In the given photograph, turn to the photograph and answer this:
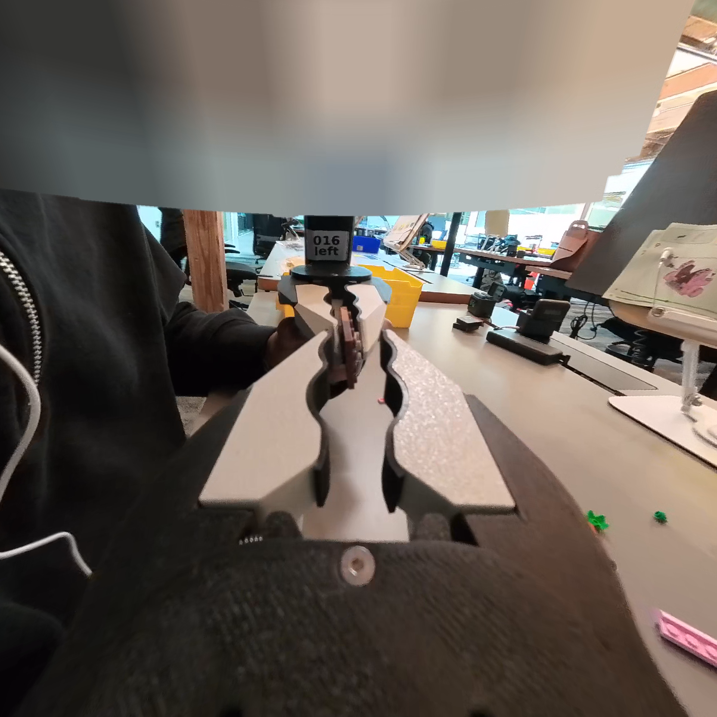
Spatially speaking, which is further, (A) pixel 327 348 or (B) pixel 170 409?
(B) pixel 170 409

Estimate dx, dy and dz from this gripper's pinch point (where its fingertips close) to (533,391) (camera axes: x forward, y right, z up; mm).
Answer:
(290, 258, -64)

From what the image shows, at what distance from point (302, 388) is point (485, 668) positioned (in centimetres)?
7.2

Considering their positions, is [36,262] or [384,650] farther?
[36,262]

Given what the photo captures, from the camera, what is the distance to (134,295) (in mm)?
246

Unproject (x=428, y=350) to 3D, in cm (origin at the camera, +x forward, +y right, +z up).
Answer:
(55.5, 12.9, 1.5)

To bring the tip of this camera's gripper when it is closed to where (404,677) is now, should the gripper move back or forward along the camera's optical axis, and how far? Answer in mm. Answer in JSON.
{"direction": "back", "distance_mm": 113}

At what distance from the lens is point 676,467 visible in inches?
12.44

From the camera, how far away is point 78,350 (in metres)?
0.18

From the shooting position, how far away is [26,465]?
0.14 meters

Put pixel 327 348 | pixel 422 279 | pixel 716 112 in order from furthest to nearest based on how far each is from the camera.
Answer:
pixel 422 279
pixel 716 112
pixel 327 348

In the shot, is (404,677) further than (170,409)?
No

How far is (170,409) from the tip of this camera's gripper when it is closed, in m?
0.22

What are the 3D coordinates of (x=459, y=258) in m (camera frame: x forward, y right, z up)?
(3.314, 1.117, 1.096)

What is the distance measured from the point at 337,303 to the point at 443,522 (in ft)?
0.70

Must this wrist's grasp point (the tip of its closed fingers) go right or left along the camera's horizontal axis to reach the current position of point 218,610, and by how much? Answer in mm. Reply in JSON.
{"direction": "left", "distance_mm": 21}

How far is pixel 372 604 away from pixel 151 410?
266mm

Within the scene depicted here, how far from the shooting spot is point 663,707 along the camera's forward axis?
40mm

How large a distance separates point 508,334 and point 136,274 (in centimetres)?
63.1

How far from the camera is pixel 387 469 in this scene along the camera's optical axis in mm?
76

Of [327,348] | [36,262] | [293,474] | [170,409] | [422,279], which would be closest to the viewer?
[293,474]

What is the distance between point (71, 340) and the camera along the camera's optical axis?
0.579 feet

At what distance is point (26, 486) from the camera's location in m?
0.14

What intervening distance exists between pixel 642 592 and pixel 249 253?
530.0cm

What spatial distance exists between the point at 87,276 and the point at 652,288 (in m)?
0.57

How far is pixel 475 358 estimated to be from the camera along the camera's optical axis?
54.0cm

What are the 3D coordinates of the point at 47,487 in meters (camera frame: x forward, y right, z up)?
(0.153, -0.159, -0.066)
